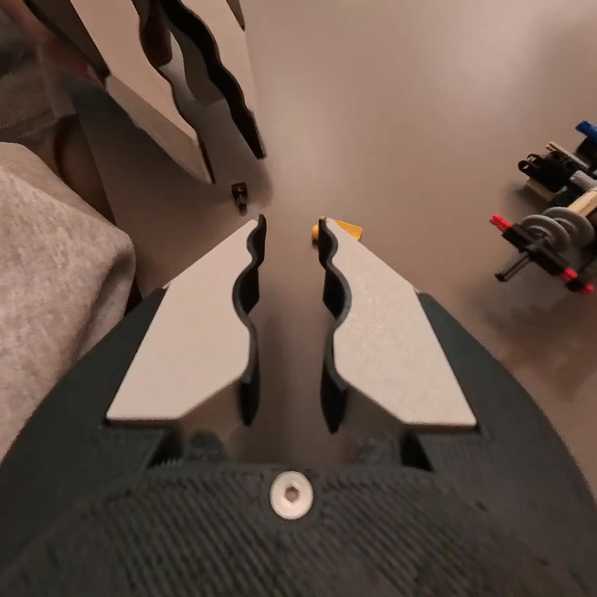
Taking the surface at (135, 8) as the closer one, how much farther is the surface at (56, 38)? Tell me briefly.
Around 0.024 m deeper.

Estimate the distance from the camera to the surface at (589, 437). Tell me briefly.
About 0.151 m.

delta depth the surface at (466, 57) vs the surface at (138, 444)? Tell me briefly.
The surface at (466, 57) is farther by 0.155 m.

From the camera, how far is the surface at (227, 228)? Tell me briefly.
Maybe 0.194 m.

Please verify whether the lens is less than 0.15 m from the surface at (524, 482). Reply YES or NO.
YES

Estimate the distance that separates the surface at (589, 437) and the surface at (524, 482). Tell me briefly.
Looks like 0.123 m.

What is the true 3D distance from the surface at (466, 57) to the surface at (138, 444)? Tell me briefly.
Roughly 0.281 m.

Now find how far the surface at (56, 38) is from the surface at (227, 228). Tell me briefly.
Estimated: 0.132 m.

